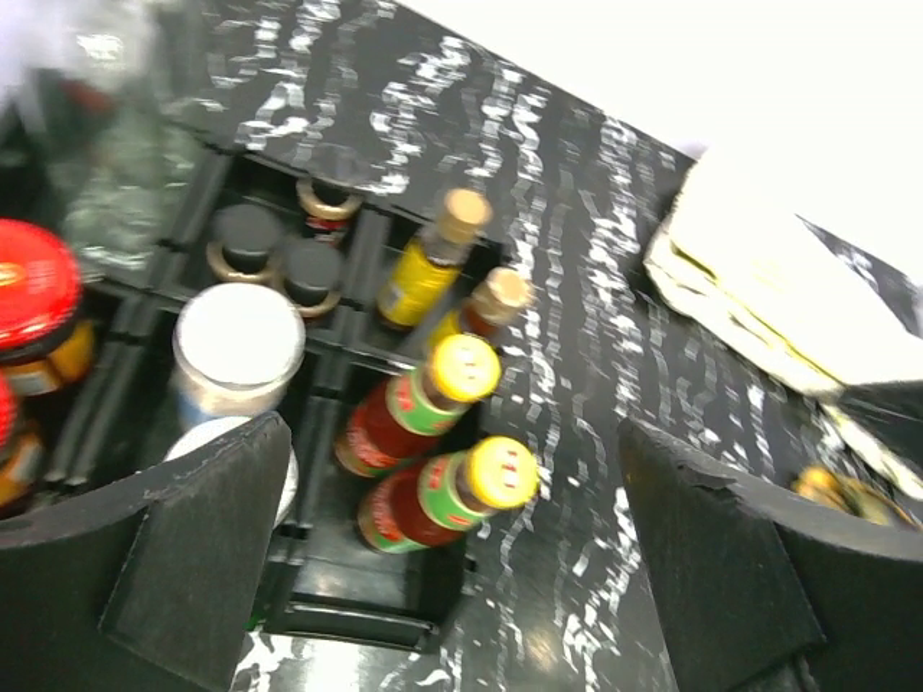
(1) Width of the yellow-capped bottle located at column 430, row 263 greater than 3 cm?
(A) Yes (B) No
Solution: A
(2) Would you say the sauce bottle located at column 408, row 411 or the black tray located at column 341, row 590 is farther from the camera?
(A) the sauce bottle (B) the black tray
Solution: B
